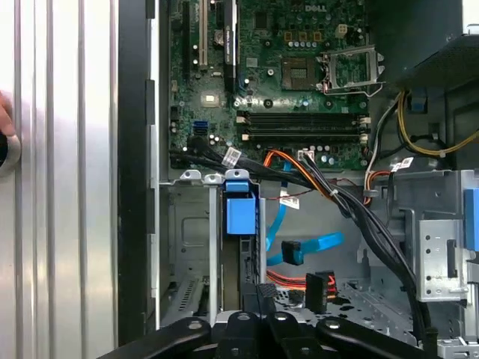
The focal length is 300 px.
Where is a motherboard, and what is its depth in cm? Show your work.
Position in the image: (300, 90)
Edge pixels: (170, 83), (369, 85)
Size in pixels = √((369 - 170)² + (85 - 83)²) = 199 px
True size ≈ 24.2 cm
Distance from the camera = focal length · true size / size in pixels = 300 · 24.2 / 199 = 36.5 cm
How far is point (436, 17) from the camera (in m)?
0.269
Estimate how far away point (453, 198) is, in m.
0.241
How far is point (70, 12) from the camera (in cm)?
37.9
